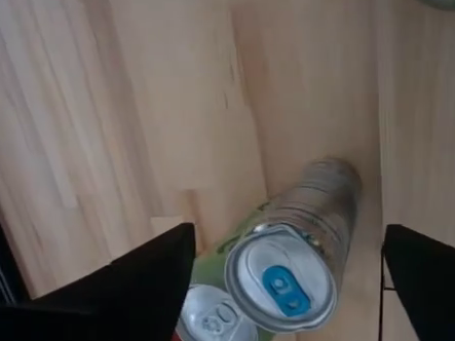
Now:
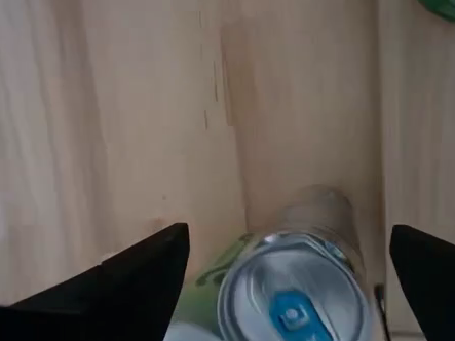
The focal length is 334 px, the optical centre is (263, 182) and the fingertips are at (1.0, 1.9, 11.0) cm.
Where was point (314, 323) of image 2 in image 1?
[296, 289]
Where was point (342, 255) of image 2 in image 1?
[316, 241]
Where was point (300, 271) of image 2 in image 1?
[283, 252]
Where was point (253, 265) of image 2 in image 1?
[248, 247]
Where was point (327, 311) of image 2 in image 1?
[305, 281]
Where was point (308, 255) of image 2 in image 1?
[290, 240]
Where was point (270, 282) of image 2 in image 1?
[262, 259]
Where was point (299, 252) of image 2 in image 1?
[283, 237]
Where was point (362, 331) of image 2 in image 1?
[332, 298]
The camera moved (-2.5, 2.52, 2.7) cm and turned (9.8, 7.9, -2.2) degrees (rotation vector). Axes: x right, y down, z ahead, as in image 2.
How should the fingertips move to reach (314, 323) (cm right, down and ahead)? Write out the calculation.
In image 1: (296, 289)
Lens distortion: small
With the camera's turn undone = (296, 289) rotated by (-9.8, -7.9, 2.2) degrees = (245, 356)
Disparity in x = 245 - 314 = -69 px
Pixels from centre = 245 - 263 = -18 px
Depth = (focal length * move right - pixels from centre * move ahead) / disparity = (334 * (-2.5) - (-18) * 2.7) / (-69) = (-835 - (-48.6)) / (-69) = -786.4 / (-69) = 11.4 cm
Right of the camera = (x - centre x) * depth / focal length = (314 - 263) * 11.4 / 334 = 1.7 cm
Down from the camera = (y - centre y) * depth / focal length = (323 - 182) * 11.4 / 334 = 4.8 cm
Offset = (right, down, depth) - fingertips = (1.7, 4.8, 11.4) - (1.0, 1.9, 11.0) = (0.7, 2.9, 0.4) cm
If I closed now, would that point be between the fingertips? no
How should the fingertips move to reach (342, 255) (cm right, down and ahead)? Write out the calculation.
In image 1: (316, 241)
Lens distortion: small
With the camera's turn undone = (316, 241) rotated by (-9.8, -7.9, 2.2) degrees = (267, 303)
Disparity in x = 267 - 342 = -75 px
Pixels from centre = 267 - 263 = 4 px
Depth = (focal length * move right - pixels from centre * move ahead) / disparity = (334 * (-2.5) - 4 * 2.7) / (-75) = (-835 - 10.8) / (-75) = -845.8 / (-75) = 11.3 cm
Right of the camera = (x - centre x) * depth / focal length = (342 - 263) * 11.3 / 334 = 2.7 cm
Down from the camera = (y - centre y) * depth / focal length = (255 - 182) * 11.3 / 334 = 2.5 cm
Offset = (right, down, depth) - fingertips = (2.7, 2.5, 11.3) - (1.0, 1.9, 11.0) = (1.7, 0.6, 0.3) cm
If I closed now, would that point be between the fingertips? yes
